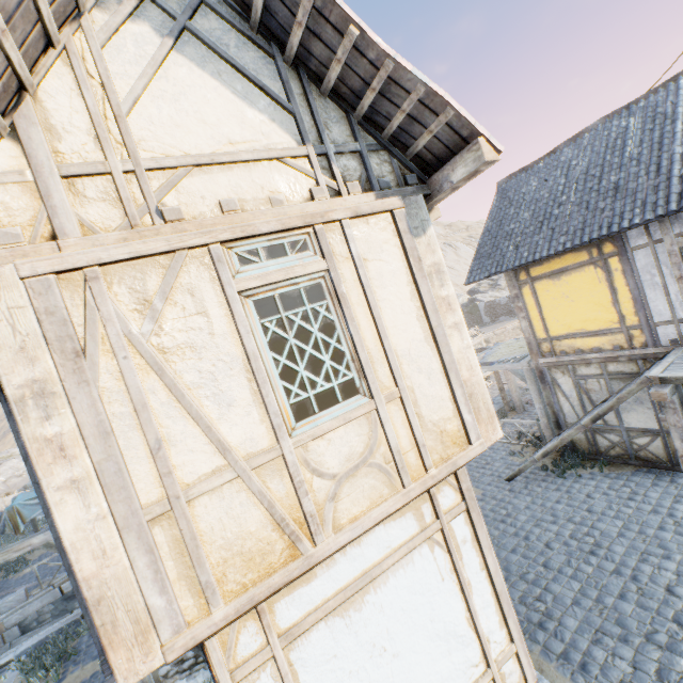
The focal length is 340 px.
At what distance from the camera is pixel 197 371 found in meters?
2.75

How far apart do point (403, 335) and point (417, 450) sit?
121cm

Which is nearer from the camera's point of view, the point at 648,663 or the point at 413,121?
the point at 413,121

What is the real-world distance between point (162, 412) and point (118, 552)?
3.23 ft

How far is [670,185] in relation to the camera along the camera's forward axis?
6.74m

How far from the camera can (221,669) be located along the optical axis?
2.72 meters

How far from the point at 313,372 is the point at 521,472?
29.3 ft

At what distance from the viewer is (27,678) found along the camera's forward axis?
8531 mm

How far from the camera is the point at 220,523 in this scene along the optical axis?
8.85ft

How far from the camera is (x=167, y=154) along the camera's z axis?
9.64 ft

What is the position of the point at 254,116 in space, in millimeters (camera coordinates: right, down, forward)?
(-844, -2180, 3314)

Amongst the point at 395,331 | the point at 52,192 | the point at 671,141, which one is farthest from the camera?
the point at 671,141

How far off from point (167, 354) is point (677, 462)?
11099mm

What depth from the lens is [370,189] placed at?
12.5ft

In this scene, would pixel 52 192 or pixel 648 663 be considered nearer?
pixel 52 192

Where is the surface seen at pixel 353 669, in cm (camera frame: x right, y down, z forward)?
(12, 308, 321)

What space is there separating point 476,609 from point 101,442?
423 centimetres

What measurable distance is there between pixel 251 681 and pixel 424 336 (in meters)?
3.44

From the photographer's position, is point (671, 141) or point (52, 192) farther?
point (671, 141)

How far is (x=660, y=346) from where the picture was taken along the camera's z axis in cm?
770

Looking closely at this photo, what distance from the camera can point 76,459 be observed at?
7.76 feet

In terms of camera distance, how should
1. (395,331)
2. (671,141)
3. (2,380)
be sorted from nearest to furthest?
(2,380) < (395,331) < (671,141)

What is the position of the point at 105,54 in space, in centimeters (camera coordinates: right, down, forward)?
(-195, -237, 282)
